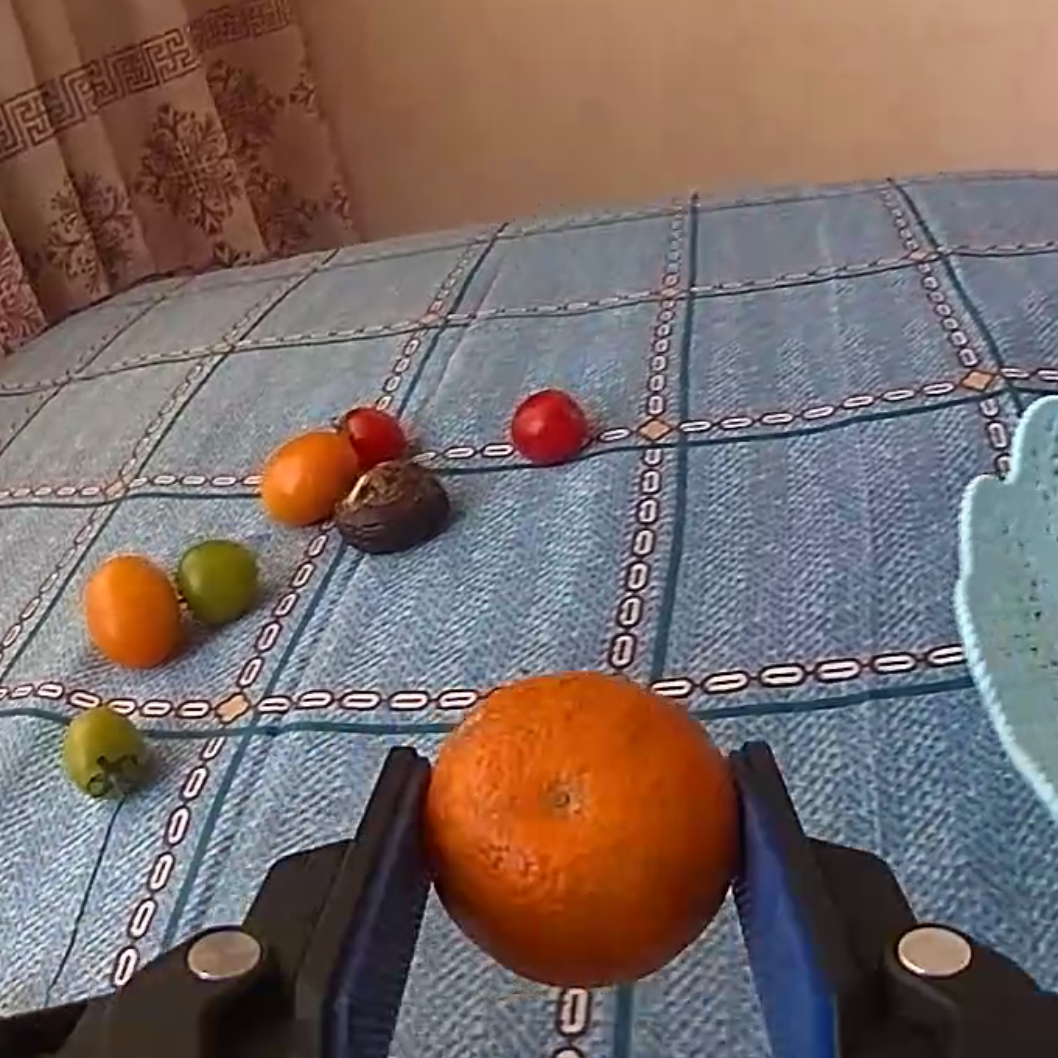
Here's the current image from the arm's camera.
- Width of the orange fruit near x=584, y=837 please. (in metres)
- 0.036m
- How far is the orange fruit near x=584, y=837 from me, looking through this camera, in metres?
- 0.098m
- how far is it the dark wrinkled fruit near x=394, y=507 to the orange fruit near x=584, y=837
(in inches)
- 9.8in
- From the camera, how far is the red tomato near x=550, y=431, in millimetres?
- 359mm
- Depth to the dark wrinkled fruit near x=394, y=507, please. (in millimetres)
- 336mm
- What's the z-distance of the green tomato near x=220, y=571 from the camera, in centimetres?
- 32.2cm
